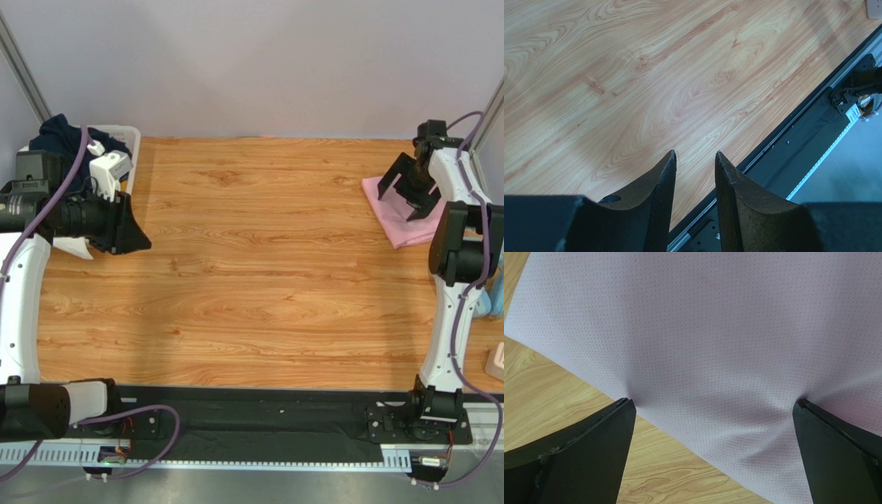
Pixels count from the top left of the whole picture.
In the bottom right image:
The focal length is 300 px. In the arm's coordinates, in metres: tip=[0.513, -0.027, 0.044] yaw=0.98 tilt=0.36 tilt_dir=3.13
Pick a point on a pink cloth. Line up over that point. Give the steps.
Pink cloth: pixel (768, 308)
Where the gripper would land: (714, 395)
Offset right in the image ≈ 0.023 m
Offset up in the image ≈ 0.047 m
Image right, in the arm's axes = (cos(yaw), sin(yaw)) = (cos(0.98), sin(0.98)) = (0.557, 0.830)
Image up, in the arm's axes = (-sin(yaw), cos(yaw)) = (-0.830, 0.557)
Move = offset right × image right + offset up × image up = 0.023 × (0.557, 0.830) + 0.047 × (-0.830, 0.557) = (-0.026, 0.045) m
Goal = tip + move = (0.513, -0.027) + (-0.026, 0.045) = (0.487, 0.018) m
Distance to move = √((-0.026)² + 0.045²) = 0.052 m
Lined up already (within 0.02 m)? 0.052 ≥ 0.02, so no
